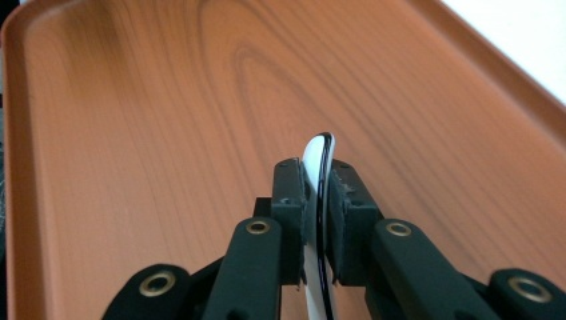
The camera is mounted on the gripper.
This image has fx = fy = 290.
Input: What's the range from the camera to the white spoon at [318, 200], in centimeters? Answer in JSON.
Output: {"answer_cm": 9.0}
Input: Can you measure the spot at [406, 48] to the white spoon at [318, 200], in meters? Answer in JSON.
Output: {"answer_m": 0.132}
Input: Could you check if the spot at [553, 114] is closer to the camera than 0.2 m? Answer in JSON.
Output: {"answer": true}
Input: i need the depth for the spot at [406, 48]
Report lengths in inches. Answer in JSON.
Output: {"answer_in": 6.8}
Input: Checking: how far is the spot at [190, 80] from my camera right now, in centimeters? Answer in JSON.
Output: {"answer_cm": 18.4}
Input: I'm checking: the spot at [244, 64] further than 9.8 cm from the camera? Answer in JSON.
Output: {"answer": true}
